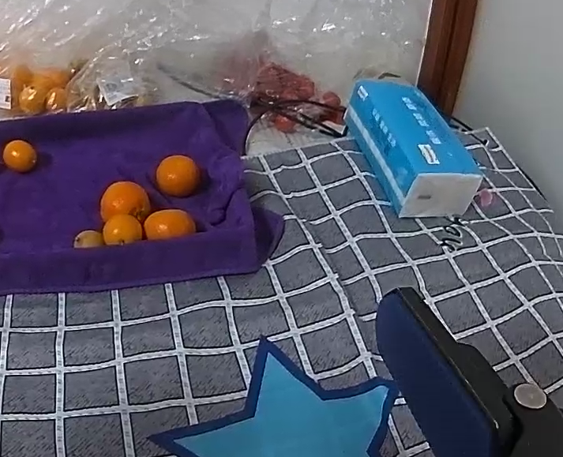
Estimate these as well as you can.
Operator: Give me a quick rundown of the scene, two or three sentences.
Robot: A table with a grey and white checked cloth holds several orange fruits on purple fabric, with a blue and white package off to the right. Clear plastic bags, some with fruit inside, sit along the back. A blue star shape and a dark gripper part are in the foreground.
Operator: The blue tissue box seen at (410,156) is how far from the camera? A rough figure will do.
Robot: about 17 inches
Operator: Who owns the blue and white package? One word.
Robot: Unknown
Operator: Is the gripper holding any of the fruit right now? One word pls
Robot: No
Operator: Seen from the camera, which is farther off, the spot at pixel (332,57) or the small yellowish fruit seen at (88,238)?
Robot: the spot at pixel (332,57)
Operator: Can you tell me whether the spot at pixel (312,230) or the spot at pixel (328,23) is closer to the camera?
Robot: the spot at pixel (312,230)
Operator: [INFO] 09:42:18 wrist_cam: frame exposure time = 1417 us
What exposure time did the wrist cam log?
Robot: 1417 us
